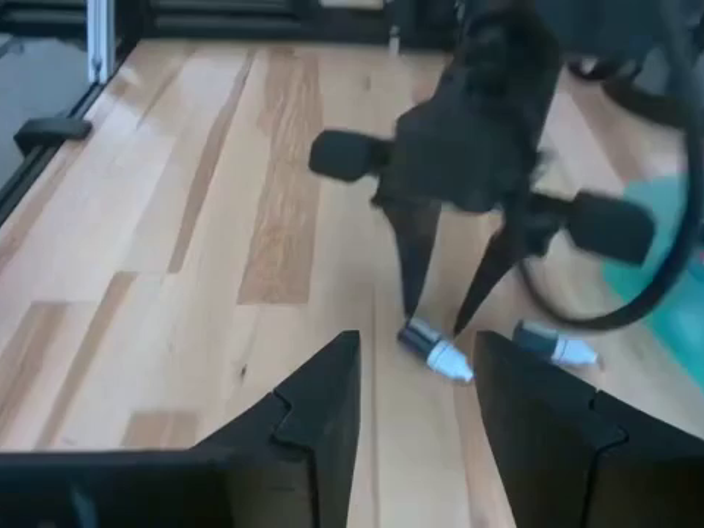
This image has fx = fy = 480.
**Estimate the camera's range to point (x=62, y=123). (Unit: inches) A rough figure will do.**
17 in

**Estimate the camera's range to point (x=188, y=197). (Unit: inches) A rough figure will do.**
15 in

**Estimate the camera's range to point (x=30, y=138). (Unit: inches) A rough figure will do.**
17 in

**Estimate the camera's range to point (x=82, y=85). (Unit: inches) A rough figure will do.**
20 in

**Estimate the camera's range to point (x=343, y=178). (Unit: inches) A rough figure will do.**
11 in

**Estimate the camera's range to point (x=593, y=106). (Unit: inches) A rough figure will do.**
20 in

